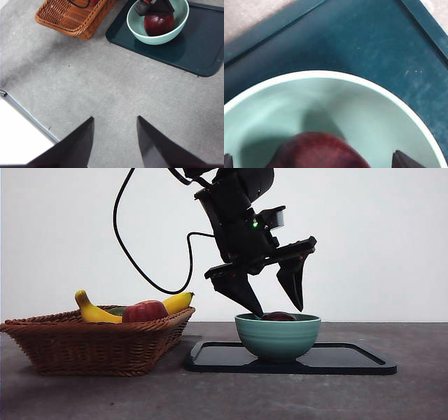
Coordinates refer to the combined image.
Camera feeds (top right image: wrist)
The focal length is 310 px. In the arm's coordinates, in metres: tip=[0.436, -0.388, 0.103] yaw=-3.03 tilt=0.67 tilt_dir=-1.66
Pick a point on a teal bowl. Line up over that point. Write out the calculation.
Teal bowl: at (380, 121)
Where the gripper would land: (313, 162)
Gap right in the image ~ 0.038 m
Gap up in the image ~ 0.022 m
Image right, in the arm's axes = (cos(yaw), sin(yaw)) = (cos(-3.03), sin(-3.03)) = (-0.994, -0.111)
Image up, in the arm's axes = (-sin(yaw), cos(yaw)) = (0.111, -0.994)
Move = gap right * image right + gap up * image up = 0.038 * (-0.994, -0.111) + 0.022 * (0.111, -0.994) = (-0.035, -0.026) m
Goal = tip + move = (0.436, -0.388) + (-0.035, -0.026) = (0.401, -0.414) m
Distance to move = sqrt((-0.035)**2 + (-0.026)**2) = 0.044 m
Lined up before moving (within 0.02 m)? 0.044 >= 0.02, so no
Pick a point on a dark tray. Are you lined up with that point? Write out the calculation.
Dark tray: at (397, 46)
Where the gripper would land: (313, 162)
Gap right in the image ~ 0.067 m
Gap up in the image ~ 0.082 m
Image right, in the arm's axes = (cos(yaw), sin(yaw)) = (cos(-3.03), sin(-3.03)) = (-0.994, -0.111)
Image up, in the arm's axes = (-sin(yaw), cos(yaw)) = (0.111, -0.994)
Move = gap right * image right + gap up * image up = 0.067 * (-0.994, -0.111) + 0.082 * (0.111, -0.994) = (-0.057, -0.089) m
Goal = tip + move = (0.436, -0.388) + (-0.057, -0.089) = (0.379, -0.477) m
Distance to move = sqrt((-0.057)**2 + (-0.089)**2) = 0.106 m
Lined up (within 0.02 m)? 0.106 >= 0.02, so no
